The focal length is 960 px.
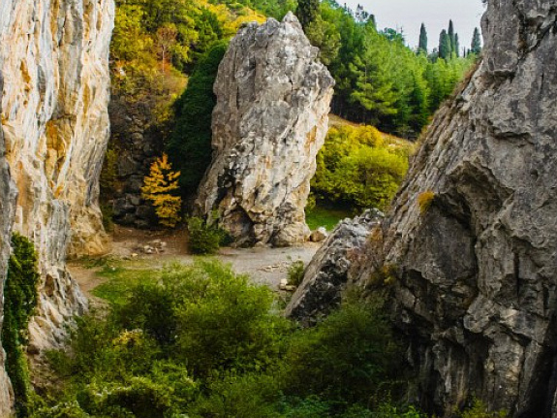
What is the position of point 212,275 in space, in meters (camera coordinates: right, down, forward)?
(-1.80, 1.80, 25.70)

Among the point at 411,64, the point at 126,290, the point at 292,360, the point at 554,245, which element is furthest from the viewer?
the point at 411,64

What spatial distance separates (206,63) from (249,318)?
2225 cm

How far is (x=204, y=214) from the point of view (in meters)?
41.0

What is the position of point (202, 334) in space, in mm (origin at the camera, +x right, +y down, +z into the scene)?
(-1914, 3132, 23903)

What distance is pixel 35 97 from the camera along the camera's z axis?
25.0 m

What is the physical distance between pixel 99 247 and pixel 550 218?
879 inches

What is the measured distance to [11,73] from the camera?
21.6 metres

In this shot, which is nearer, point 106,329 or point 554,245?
point 554,245

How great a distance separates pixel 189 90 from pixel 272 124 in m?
5.44

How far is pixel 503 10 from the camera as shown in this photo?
21402 mm

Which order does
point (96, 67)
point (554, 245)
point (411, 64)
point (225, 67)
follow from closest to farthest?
point (554, 245) → point (96, 67) → point (225, 67) → point (411, 64)

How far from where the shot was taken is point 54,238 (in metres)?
29.2

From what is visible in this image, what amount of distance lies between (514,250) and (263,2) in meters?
63.0

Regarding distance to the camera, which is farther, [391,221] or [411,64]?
[411,64]

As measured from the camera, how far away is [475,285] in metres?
21.1

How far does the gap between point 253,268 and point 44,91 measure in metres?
13.6

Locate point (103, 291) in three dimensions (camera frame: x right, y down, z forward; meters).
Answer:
(-5.97, 2.80, 32.18)

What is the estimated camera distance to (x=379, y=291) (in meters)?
24.2

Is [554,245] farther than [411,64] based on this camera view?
No

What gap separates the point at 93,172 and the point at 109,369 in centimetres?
1699

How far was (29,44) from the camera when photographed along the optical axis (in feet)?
77.5

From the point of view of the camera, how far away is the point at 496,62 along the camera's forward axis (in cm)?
2094
